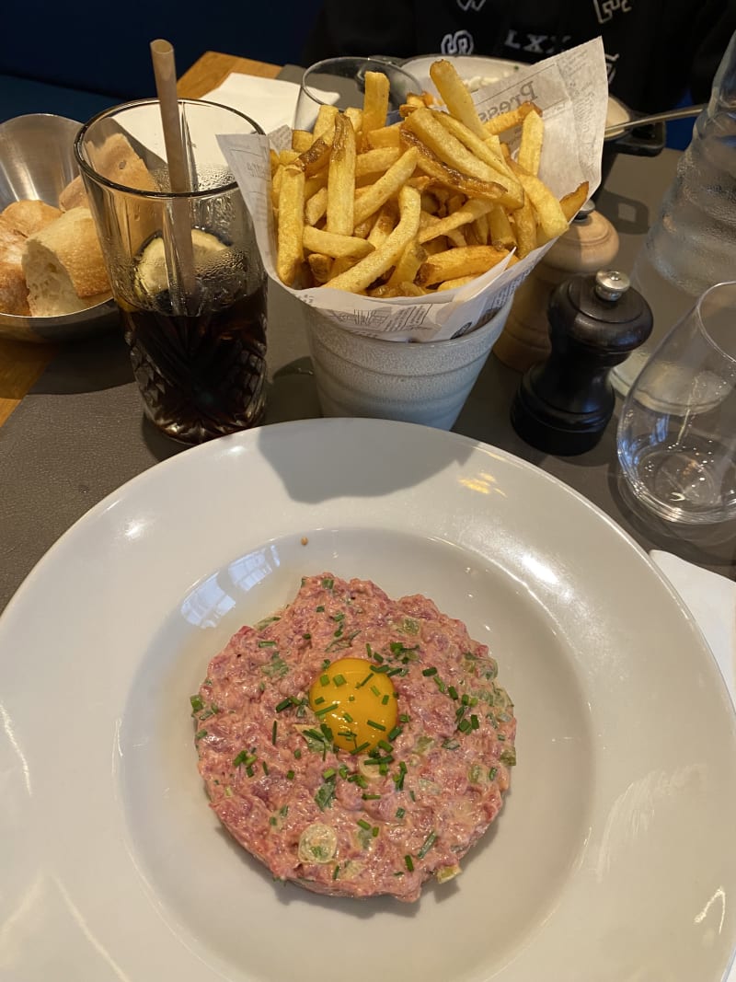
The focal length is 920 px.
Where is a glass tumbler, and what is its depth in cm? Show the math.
Pixel: (180, 264)
Opposite edges: (145, 102), (219, 435)
Apparent size = sqrt((219 - 145)^2 + (435 - 102)^2) = 341 px
True size ≈ 12.9 cm
Distance from the camera = focal length * true size / apparent size = 920 * 12.9 / 341 = 34.8 cm
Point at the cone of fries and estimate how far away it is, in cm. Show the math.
Pixel: (423, 218)
Opposite edges: (308, 318), (603, 56)
Apparent size = sqrt((603 - 308)^2 + (318 - 56)^2) = 395 px
True size ≈ 14.3 cm
Distance from the camera = focal length * true size / apparent size = 920 * 14.3 / 395 = 33.3 cm
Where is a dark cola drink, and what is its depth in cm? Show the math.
Pixel: (200, 352)
Opposite edges: (197, 270), (203, 439)
Apparent size = sqrt((203 - 197)^2 + (439 - 270)^2) = 169 px
True size ≈ 6.7 cm
Distance from the camera = focal length * true size / apparent size = 920 * 6.7 / 169 = 36.5 cm
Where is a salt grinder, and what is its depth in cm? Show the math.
Pixel: (580, 362)
Opposite edges: (543, 450), (617, 271)
Apparent size = sqrt((617 - 543)^2 + (450 - 271)^2) = 194 px
True size ≈ 8.0 cm
Distance from the camera = focal length * true size / apparent size = 920 * 8.0 / 194 = 37.9 cm
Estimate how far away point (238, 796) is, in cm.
29.1
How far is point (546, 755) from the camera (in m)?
0.313
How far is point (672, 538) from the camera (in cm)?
38.8
